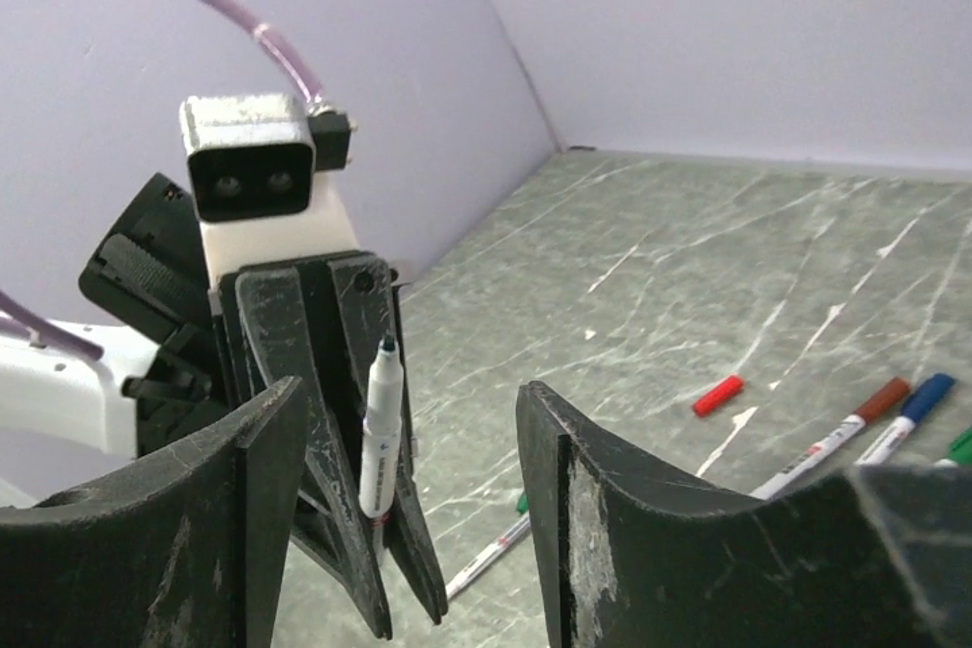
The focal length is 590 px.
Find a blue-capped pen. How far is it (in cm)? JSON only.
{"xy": [932, 390], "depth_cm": 37.3}
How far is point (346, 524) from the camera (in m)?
0.18
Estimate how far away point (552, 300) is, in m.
0.66
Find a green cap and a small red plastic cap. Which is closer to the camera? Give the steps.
Green cap: pixel (971, 446), depth ≈ 34.1 cm
Small red plastic cap: pixel (729, 388), depth ≈ 45.5 cm
Compare the depths: 34.1 < 45.5
Answer: green cap
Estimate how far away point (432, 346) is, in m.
0.72
